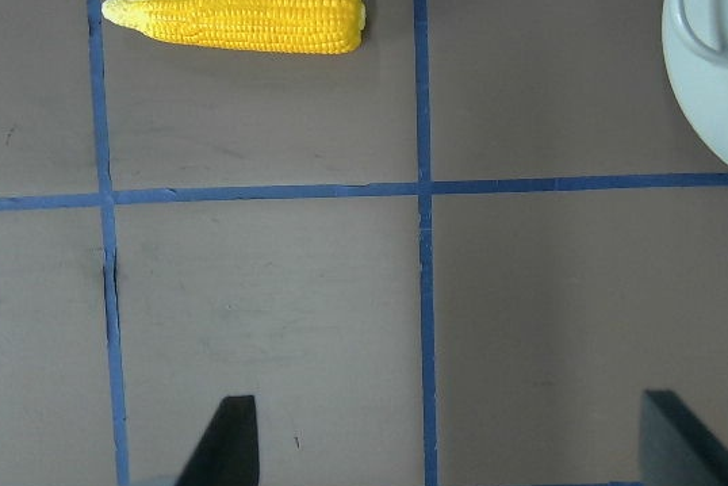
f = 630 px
Q1. Please tell me the depth of the corn as seen from the camera.
A1. 0.416 meters

Q2. With depth held fixed, what translation aligns the gripper with the corn?
A2. Left: 0.102 meters / up: 0.141 meters

